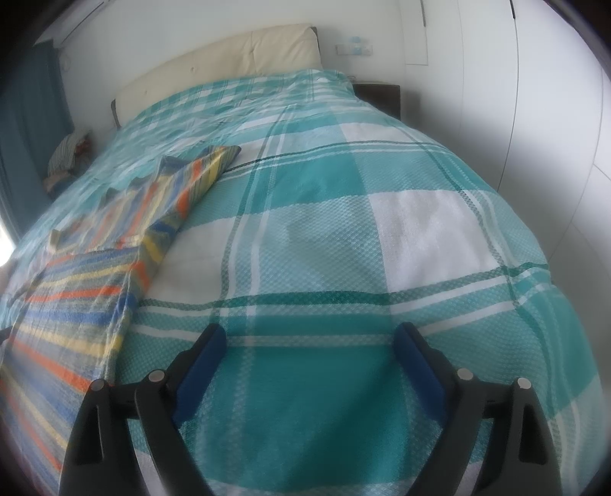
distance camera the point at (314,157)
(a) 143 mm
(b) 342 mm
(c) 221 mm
c
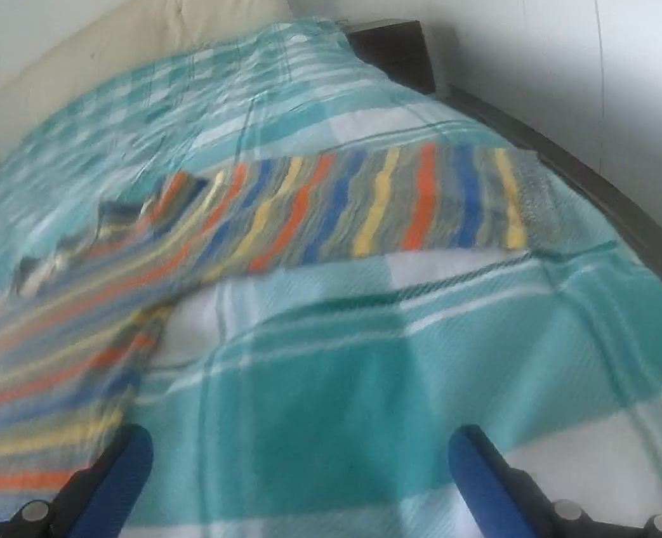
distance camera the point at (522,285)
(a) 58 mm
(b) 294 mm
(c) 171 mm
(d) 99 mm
c
